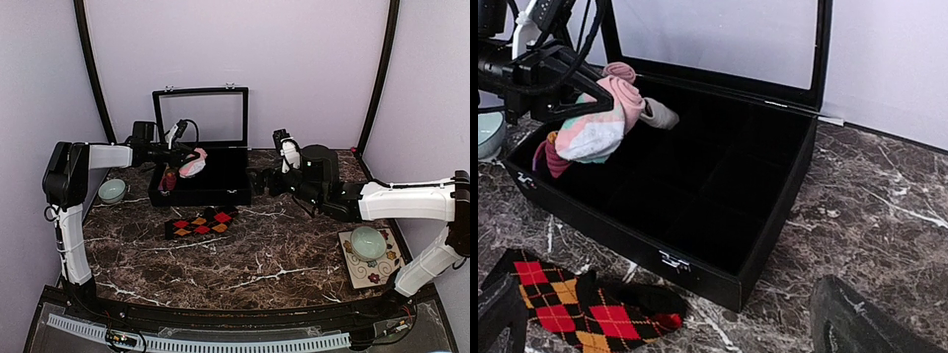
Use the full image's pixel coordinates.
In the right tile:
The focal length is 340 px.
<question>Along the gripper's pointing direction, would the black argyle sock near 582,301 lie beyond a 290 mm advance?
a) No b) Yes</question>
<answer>a</answer>
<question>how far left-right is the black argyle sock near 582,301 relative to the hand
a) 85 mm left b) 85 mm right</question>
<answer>a</answer>
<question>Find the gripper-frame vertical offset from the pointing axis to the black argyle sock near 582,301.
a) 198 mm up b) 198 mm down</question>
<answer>b</answer>
